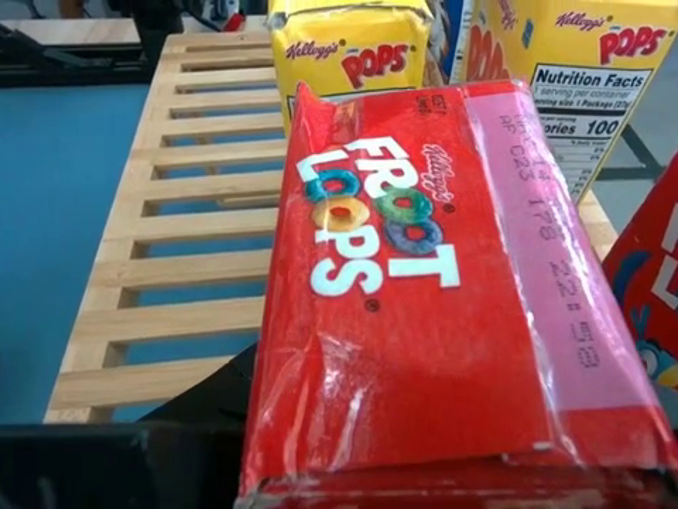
### How far is the spot at (500, 345) from me, looking through this camera? Give it in meters.
0.06m.

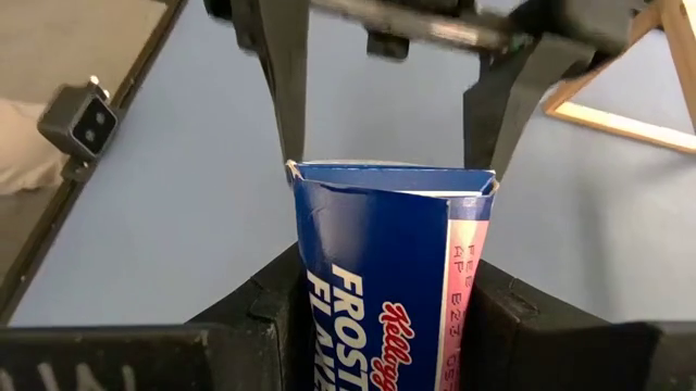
### How far is the spot at (567, 98) from me, looking through this camera? Give it in meters.
0.42m.

